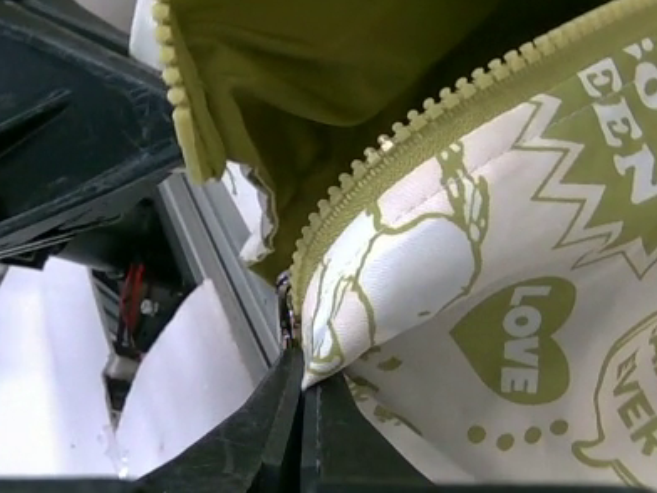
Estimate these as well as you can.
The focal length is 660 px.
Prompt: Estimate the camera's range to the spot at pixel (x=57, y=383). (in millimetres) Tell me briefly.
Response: In this image, the depth of the spot at pixel (x=57, y=383) is roughly 574 mm.

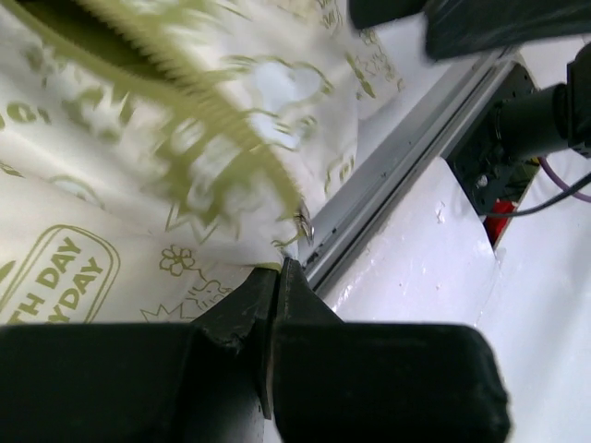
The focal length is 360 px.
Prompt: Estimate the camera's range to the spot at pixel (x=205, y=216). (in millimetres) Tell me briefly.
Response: In this image, the depth of the spot at pixel (x=205, y=216) is roughly 129 mm.

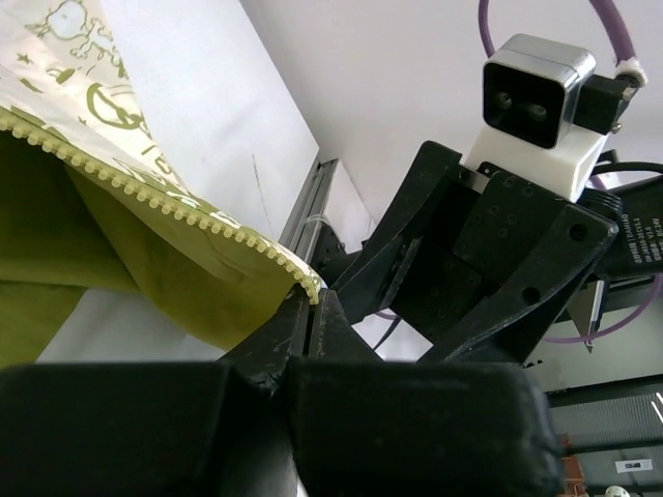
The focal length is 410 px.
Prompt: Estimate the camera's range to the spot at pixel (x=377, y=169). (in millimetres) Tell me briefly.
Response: In this image, the depth of the spot at pixel (x=377, y=169) is roughly 731 mm.

